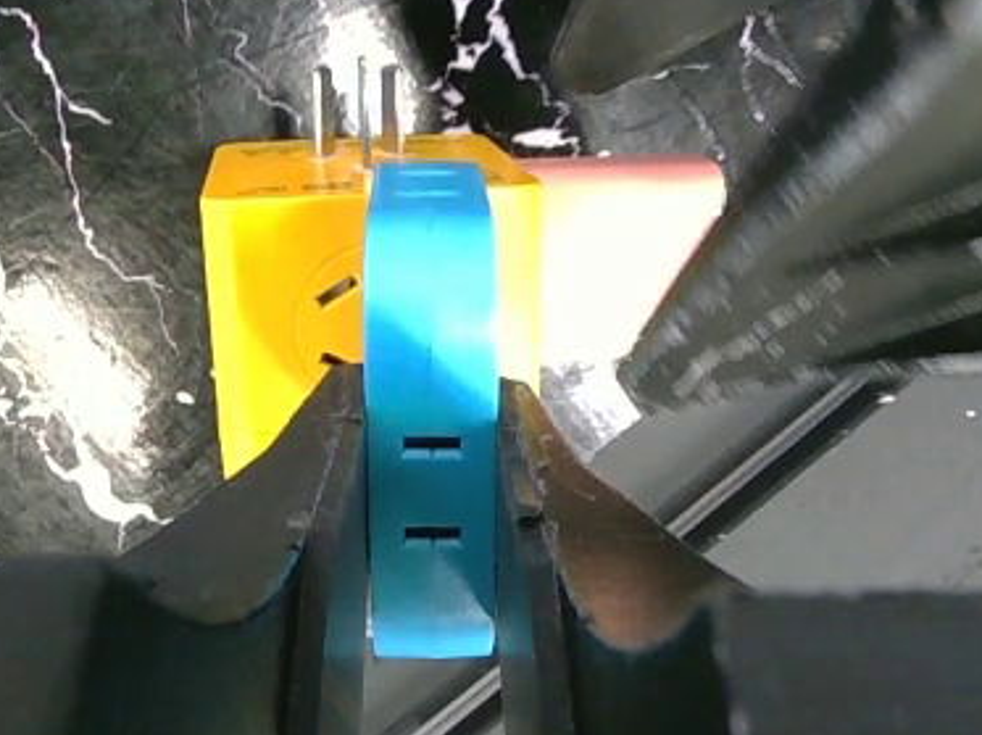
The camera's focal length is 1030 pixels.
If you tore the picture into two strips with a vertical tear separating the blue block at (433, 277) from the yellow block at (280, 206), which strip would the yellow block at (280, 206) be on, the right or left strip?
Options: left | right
left
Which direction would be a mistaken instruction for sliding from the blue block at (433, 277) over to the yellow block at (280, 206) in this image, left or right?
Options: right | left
right
